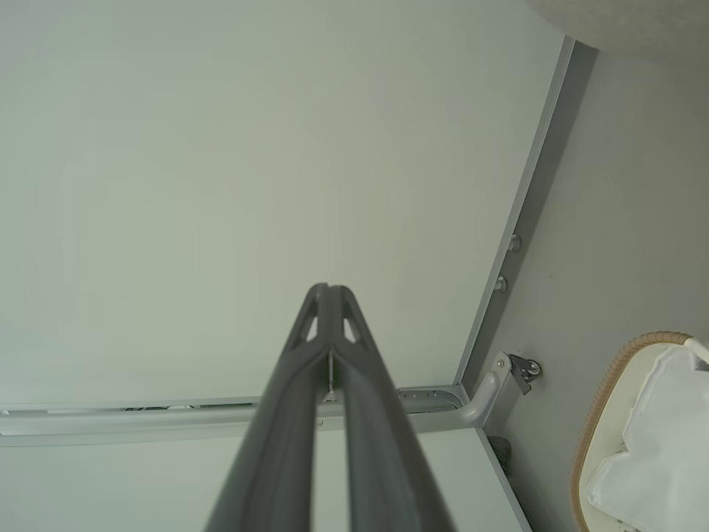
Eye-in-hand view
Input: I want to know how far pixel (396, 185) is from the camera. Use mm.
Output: roughly 640 millimeters
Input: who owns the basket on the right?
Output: can't tell from the photo
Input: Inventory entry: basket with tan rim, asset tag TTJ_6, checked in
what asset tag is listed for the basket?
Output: TTJ_6
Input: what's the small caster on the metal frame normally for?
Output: letting the frame roll around
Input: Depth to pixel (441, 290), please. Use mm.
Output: roughly 781 millimeters
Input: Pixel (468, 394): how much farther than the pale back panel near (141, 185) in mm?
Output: roughly 439 millimeters
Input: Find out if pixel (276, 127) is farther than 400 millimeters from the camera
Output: yes
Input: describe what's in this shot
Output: A grey two-fingered gripper points at large pale panels with metal edging, with a wheeled metal frame and part of a tan-rimmed basket holding white material off to the right.
